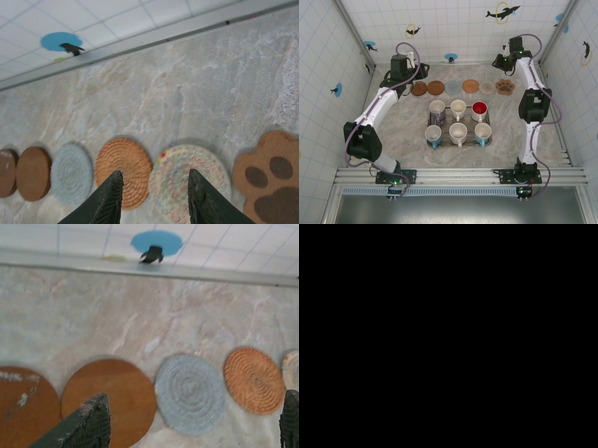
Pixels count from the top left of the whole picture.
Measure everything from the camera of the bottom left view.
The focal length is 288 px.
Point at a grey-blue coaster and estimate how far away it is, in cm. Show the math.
Pixel: (192, 391)
Edges: (183, 352), (198, 434)
Apparent size = √((198 − 183)² + (434 − 352)²) = 83 px
Physical size ≈ 11.1 cm
Distance from the camera = focal length × physical size ÷ apparent size = 288 × 11.1 ÷ 83 = 38.5 cm
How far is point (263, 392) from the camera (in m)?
0.437
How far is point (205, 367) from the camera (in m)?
0.419
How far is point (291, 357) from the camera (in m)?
0.495
